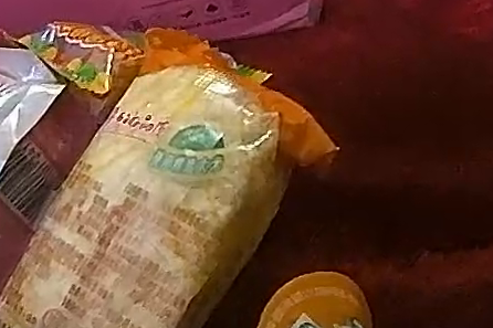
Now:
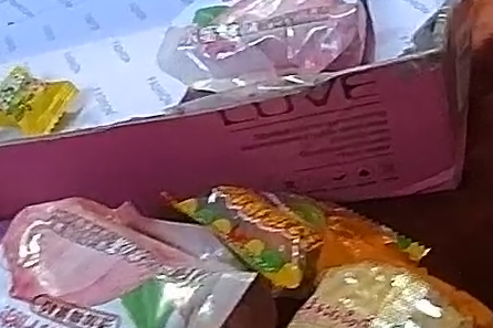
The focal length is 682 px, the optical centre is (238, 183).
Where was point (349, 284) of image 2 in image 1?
[152, 88]
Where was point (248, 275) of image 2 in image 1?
[58, 87]
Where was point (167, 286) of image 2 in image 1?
out of view
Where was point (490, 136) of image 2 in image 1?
out of view
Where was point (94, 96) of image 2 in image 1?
out of view
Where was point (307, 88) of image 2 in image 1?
out of view
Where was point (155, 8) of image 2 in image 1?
out of view
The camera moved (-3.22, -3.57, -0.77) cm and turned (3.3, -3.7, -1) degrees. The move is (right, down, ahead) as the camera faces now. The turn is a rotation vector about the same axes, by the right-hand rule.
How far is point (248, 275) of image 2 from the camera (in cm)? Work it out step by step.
In image 1: (58, 87)
Lens distortion: too large to triangulate
Estimated depth ≈ 15.4 cm
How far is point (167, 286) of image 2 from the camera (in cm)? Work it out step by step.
In image 1: out of view, so can't triangulate
Estimated depth ≈ 15.0 cm
